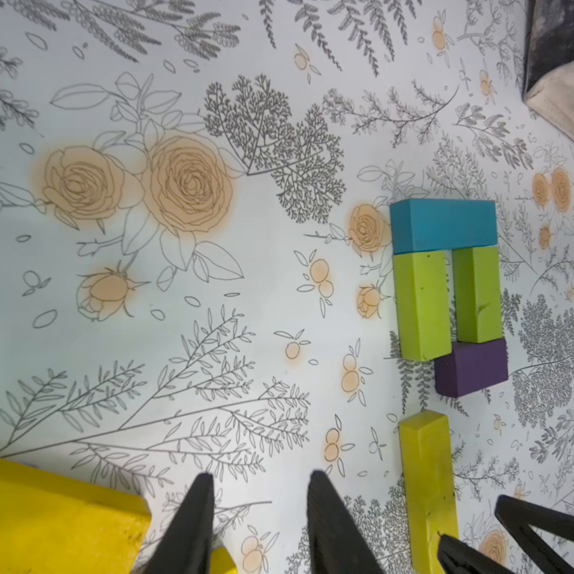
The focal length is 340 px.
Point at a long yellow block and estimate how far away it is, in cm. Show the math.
Pixel: (425, 429)
Endpoints: (406, 499), (454, 494)
Apparent size = √((454 - 406)² + (499 - 494)²) = 48 px
True size ≈ 3.0 cm
Distance from the camera = focal length · true size / apparent size = 340 · 3.0 / 48 = 21.2 cm
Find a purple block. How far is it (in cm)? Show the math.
Pixel: (472, 368)
Endpoints: (468, 343), (473, 392)
Apparent size = √((473 - 468)² + (392 - 343)²) = 49 px
True size ≈ 3.0 cm
Distance from the camera = focal length · true size / apparent size = 340 · 3.0 / 49 = 20.8 cm
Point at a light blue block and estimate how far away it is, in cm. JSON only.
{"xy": [432, 225], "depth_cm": 20.1}
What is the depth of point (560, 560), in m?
0.168
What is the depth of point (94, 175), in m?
0.128
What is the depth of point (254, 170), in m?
0.161
